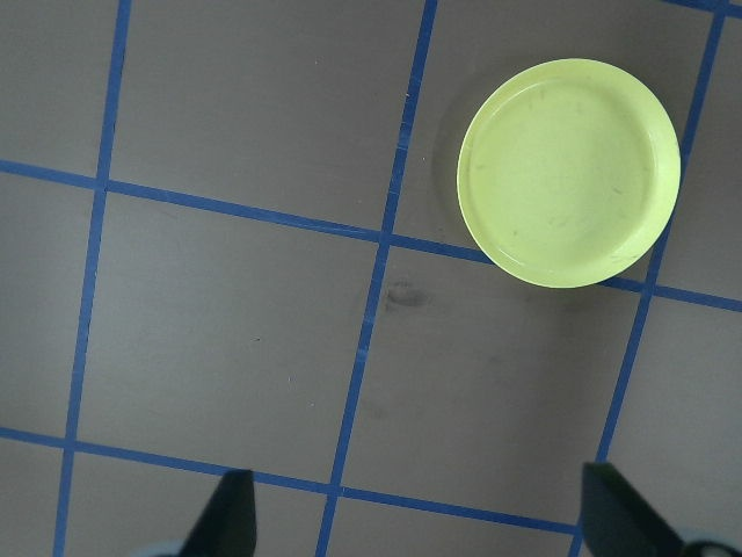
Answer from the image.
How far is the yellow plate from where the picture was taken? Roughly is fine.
The z-distance from the camera to the yellow plate is 45 cm.
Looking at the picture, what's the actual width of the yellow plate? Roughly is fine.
For the yellow plate, the width is 18 cm.
